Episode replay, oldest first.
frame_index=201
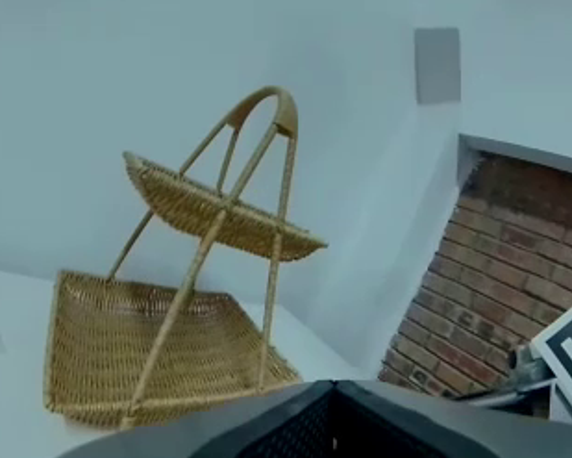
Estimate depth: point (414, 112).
Approx. 78.3 centimeters.
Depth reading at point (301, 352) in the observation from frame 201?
Approx. 49.0 centimeters.
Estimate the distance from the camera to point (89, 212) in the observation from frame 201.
Approx. 41.5 centimeters.
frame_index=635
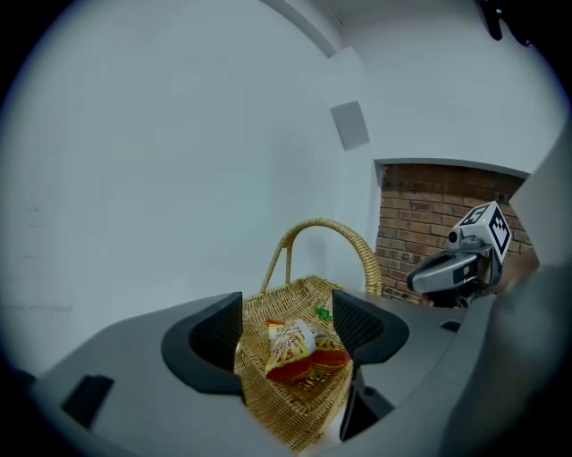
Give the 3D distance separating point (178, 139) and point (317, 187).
Approx. 46.8 centimeters.
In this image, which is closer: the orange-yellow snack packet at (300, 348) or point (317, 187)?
The orange-yellow snack packet at (300, 348).
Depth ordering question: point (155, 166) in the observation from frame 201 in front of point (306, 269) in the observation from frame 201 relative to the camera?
Yes.
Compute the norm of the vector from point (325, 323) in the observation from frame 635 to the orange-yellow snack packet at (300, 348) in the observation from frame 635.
Approx. 9.9 centimeters.
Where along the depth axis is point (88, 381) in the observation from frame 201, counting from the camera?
Approx. 21.7 centimeters.
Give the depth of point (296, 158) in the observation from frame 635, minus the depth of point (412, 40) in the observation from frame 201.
-26.4 centimeters.
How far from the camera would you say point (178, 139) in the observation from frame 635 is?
Approx. 19.3 centimeters.
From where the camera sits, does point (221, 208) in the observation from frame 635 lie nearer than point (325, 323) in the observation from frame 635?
No.
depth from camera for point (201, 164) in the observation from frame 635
Approx. 23.8 centimeters.
